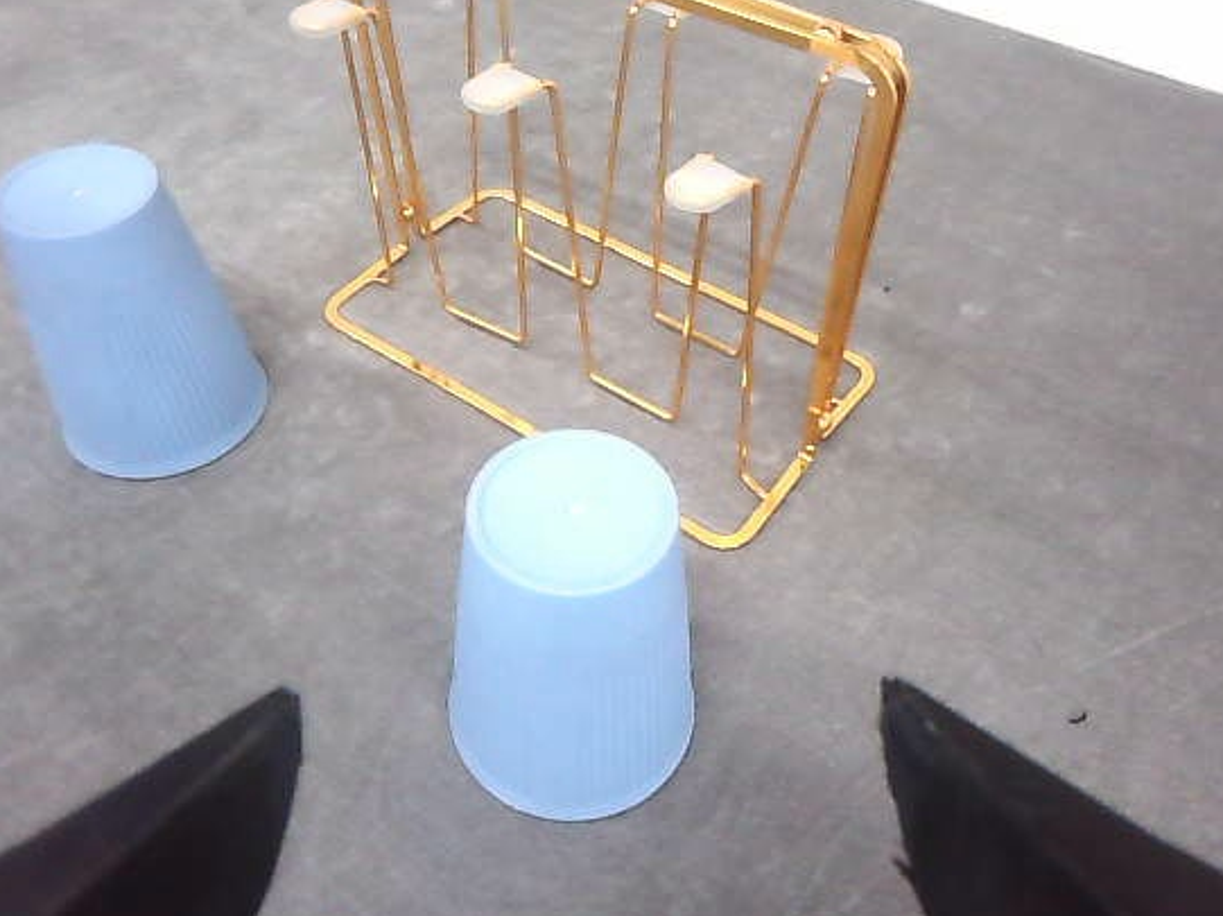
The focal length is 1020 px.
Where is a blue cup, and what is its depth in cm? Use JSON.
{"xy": [152, 374], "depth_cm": 38.6}
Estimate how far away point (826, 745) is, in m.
0.341
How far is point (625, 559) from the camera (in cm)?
25.8
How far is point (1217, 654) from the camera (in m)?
0.364
